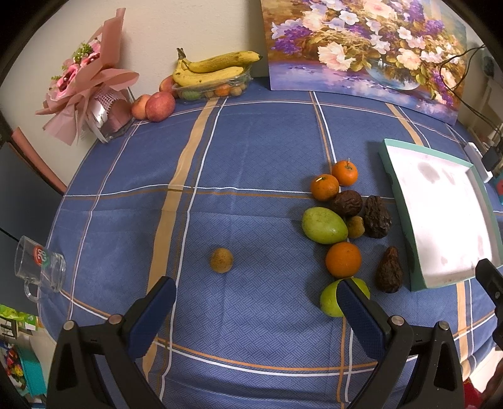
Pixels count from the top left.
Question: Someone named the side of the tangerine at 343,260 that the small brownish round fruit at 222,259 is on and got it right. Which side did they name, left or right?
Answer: left

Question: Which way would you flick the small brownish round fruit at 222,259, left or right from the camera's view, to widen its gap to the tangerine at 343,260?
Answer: left

